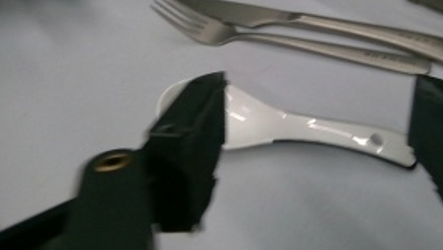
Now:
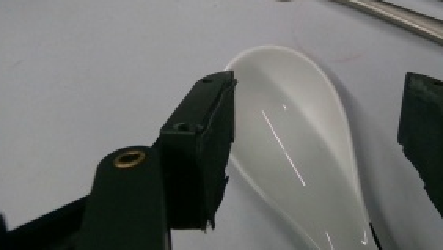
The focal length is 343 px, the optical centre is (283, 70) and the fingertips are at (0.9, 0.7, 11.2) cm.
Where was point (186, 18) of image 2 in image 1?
[153, 65]
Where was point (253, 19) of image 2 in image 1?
[200, 59]
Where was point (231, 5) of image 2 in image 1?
[184, 53]
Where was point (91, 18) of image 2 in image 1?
[81, 75]
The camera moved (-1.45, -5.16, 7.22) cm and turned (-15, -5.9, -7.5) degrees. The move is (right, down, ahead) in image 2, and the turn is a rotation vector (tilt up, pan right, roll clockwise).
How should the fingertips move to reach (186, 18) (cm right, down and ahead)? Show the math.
Same point in image 1: (153, 65)
Lens distortion: small
Corrected for the turn = (153, 65) rotated by (15, 5.9, 7.5) degrees = (195, -41)
Shift in y = -41 − 18 = -59 px
Pixels from centre = -41 − 70 = -111 px
Depth = (focal length × move down − pixels from centre × move ahead) / shift = (343 × (-5.16) − (-111) × 7.22) / (-59) = (-1769.88 − (-801.42)) / (-59) = -968.46 / (-59) = 16.4 cm
Right of the camera = (x − centre x) × depth / focal length = (186 − 283) × 16.4 / 343 = -4.6 cm
Down from the camera = (y − centre y) × depth / focal length = (18 − 70) × 16.4 / 343 = -2.5 cm
Offset = (right, down, depth) − fingertips = (-4.6, -2.5, 16.4) − (0.9, 0.7, 11.2) = (-5.5, -3.2, 5.2) cm
Is that point where the fingertips would close? no
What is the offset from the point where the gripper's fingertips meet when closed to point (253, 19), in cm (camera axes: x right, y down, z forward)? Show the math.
Same point in image 1: (200, 59)
Lens distortion: small
Corrected for the turn = (200, 59) rotated by (15, 5.9, 7.5) degrees = (242, -41)
Shift in y = -41 − 19 = -60 px
Pixels from centre = -41 − 70 = -111 px
Depth = (focal length × move down − pixels from centre × move ahead) / shift = (343 × (-5.16) − (-111) × 7.22) / (-60) = (-1769.88 − (-801.42)) / (-60) = -968.46 / (-60) = 16.1 cm
Right of the camera = (x − centre x) × depth / focal length = (253 − 283) × 16.1 / 343 = -1.4 cm
Down from the camera = (y − centre y) × depth / focal length = (19 − 70) × 16.1 / 343 = -2.4 cm
Offset = (right, down, depth) − fingertips = (-1.4, -2.4, 16.1) − (0.9, 0.7, 11.2) = (-2.3, -3.1, 4.9) cm
Is that point where the fingertips would close? no
